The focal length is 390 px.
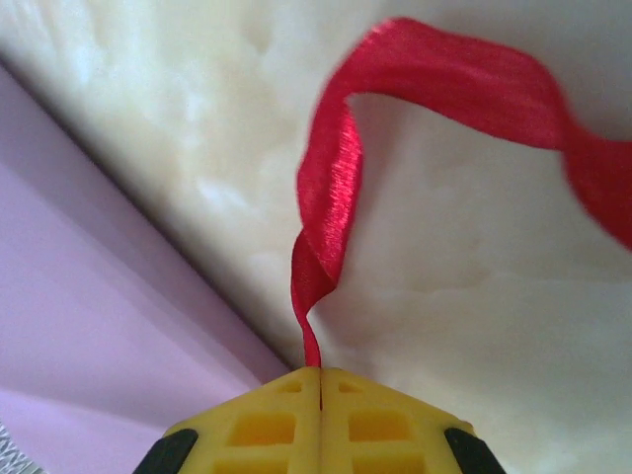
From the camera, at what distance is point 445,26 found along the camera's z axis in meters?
0.06

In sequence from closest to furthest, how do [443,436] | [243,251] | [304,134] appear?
[443,436] → [304,134] → [243,251]

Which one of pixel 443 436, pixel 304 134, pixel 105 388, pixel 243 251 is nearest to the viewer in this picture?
pixel 443 436

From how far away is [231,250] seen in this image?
119mm

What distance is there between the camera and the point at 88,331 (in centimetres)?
14.0

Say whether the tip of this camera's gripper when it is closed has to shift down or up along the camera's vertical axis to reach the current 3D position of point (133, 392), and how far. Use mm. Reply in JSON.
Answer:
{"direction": "down", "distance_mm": 25}

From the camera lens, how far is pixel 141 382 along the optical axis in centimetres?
14.6

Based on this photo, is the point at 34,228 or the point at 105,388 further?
the point at 105,388

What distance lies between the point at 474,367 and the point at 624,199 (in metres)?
0.05

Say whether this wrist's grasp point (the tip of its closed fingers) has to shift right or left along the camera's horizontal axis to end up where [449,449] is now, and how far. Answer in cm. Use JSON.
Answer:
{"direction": "right", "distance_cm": 1.9}

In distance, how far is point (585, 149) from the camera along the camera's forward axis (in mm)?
58

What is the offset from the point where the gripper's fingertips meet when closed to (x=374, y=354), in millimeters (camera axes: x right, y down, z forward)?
(16, -4, 14)

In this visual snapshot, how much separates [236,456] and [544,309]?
0.06 m

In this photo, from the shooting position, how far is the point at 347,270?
0.10 metres

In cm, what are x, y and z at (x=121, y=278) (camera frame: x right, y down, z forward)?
(-6.0, 1.2, 11.9)

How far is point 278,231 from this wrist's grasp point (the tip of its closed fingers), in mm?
41

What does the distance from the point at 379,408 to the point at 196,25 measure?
8.8 cm

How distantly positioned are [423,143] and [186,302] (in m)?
0.09

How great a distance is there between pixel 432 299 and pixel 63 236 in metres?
0.11

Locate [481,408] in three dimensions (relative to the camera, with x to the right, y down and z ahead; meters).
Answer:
(0.041, 0.042, 0.096)

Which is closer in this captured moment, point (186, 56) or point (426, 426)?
point (426, 426)

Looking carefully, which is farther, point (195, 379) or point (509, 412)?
point (195, 379)

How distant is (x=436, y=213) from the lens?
7.7 cm

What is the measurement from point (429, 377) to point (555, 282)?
43 millimetres

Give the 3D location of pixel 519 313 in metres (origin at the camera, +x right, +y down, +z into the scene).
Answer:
(0.041, 0.015, 0.078)

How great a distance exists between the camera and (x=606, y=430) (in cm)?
8.1

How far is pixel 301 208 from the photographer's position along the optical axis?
93 millimetres
